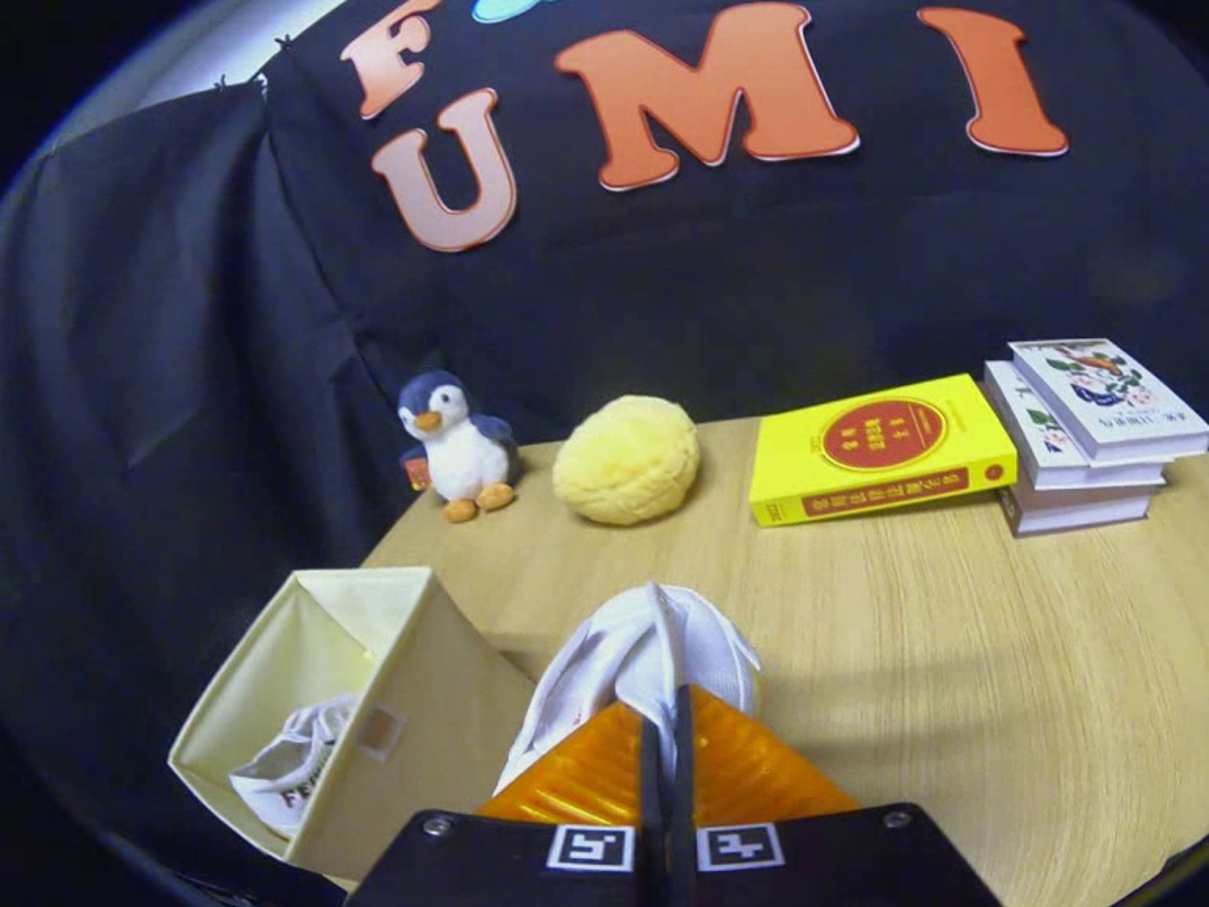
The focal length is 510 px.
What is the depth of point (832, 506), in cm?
46.6
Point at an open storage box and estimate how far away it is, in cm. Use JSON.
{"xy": [429, 677], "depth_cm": 29.0}
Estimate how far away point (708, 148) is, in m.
0.54
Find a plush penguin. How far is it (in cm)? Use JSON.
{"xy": [456, 444], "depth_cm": 65.9}
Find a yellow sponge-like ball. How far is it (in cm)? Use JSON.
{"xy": [625, 462], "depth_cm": 53.4}
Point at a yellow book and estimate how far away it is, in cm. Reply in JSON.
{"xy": [880, 448], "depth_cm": 47.5}
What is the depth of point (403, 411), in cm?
62.3
